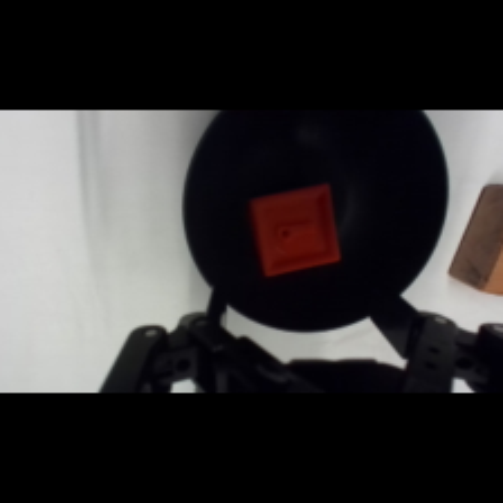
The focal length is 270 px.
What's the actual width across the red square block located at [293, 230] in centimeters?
5.7
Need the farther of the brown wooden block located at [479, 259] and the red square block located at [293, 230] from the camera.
brown wooden block
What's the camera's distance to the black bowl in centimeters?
20.9
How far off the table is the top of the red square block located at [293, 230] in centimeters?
4.5
